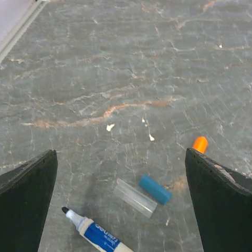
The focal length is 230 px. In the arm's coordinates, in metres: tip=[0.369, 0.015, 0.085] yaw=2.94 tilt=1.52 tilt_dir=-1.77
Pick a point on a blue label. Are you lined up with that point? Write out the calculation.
Blue label: pixel (94, 233)
Going straight down, the gripper lands at: (125, 192)
Offset right in the image ≈ -0.023 m
Offset up in the image ≈ -0.036 m
Image right, in the arm's axes = (cos(yaw), sin(yaw)) = (cos(2.94), sin(2.94)) = (-0.980, 0.200)
Image up, in the arm's axes = (-sin(yaw), cos(yaw)) = (-0.200, -0.980)
Move = offset right × image right + offset up × image up = -0.023 × (-0.980, 0.200) + (-0.036) × (-0.200, -0.980) = (0.030, 0.031) m
New position = tip + move = (0.369, 0.015) + (0.030, 0.031) = (0.399, 0.046) m
Length of the move = √(0.030² + 0.031²) = 0.043 m
Lined up (within 0.02 m)? 0.043 ≥ 0.02, so no
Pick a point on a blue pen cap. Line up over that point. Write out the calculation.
Blue pen cap: pixel (155, 189)
Going straight down, the gripper lands at: (125, 192)
Offset right in the image ≈ 0.027 m
Offset up in the image ≈ 0.001 m
Image right, in the arm's axes = (cos(yaw), sin(yaw)) = (cos(2.94), sin(2.94)) = (-0.980, 0.200)
Image up, in the arm's axes = (-sin(yaw), cos(yaw)) = (-0.200, -0.980)
Move = offset right × image right + offset up × image up = 0.027 × (-0.980, 0.200) + 0.001 × (-0.200, -0.980) = (-0.027, 0.004) m
New position = tip + move = (0.369, 0.015) + (-0.027, 0.004) = (0.342, 0.019) m
Length of the move = √((-0.027)² + 0.004²) = 0.027 m
Lined up to begin with (within 0.02 m)? 0.027 ≥ 0.02, so no
